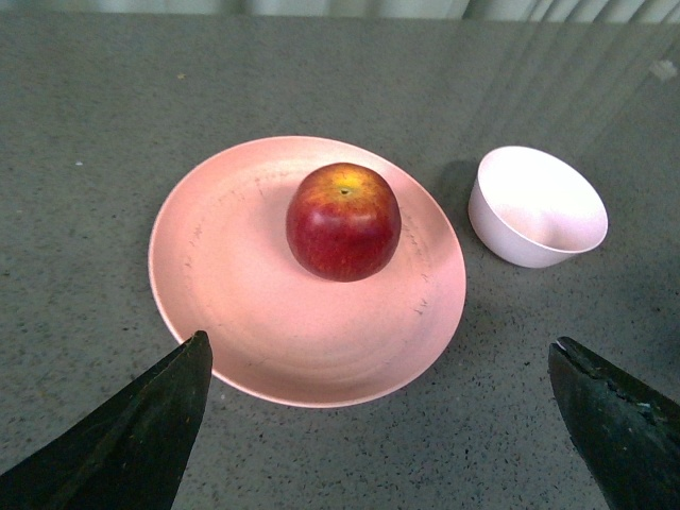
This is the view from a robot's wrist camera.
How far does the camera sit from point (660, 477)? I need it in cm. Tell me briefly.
Point (660, 477) has a depth from the camera of 7.1 cm.
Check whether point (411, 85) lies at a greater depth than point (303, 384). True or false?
True
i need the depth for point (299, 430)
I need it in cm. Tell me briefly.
The scene depth at point (299, 430) is 25.5 cm.
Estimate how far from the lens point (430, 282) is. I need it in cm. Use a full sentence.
From the viewpoint of this photo, point (430, 282) is 32.5 cm away.
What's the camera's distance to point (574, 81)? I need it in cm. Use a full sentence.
Seen from the camera, point (574, 81) lies at a depth of 57.6 cm.
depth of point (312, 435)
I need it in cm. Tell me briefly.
Point (312, 435) lies at roughly 25.5 cm from the camera.
